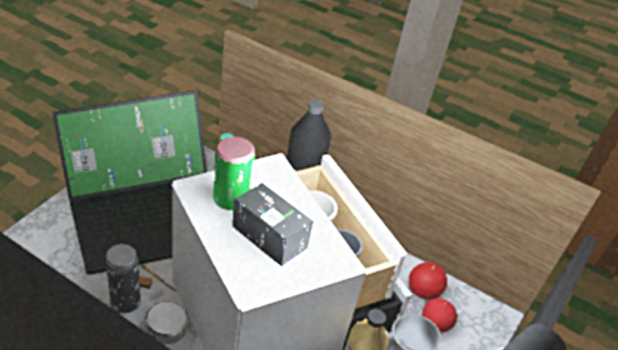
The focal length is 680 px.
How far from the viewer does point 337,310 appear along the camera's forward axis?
47.13 inches

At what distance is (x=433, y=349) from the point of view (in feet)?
4.361

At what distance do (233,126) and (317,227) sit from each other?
1.005 metres

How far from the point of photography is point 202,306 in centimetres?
126.0

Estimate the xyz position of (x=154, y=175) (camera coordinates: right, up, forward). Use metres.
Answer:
(-0.371, 0.000, 1.627)

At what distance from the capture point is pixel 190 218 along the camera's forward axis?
1189 mm

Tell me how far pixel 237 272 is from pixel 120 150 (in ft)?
2.013

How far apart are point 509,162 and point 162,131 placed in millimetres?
826

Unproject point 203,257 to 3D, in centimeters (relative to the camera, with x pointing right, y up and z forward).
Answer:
(-18.2, -14.2, 117.1)

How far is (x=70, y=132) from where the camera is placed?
5.021ft

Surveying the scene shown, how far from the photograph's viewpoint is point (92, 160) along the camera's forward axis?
1.561 meters

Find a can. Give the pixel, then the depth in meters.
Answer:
(166,322), 1.317 meters

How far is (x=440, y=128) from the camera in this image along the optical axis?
5.778 ft

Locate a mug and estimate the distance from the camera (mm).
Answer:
(415, 340), 1377 mm

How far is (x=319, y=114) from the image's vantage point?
145.2 cm

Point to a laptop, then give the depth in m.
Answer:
(128, 172), 1.599 m
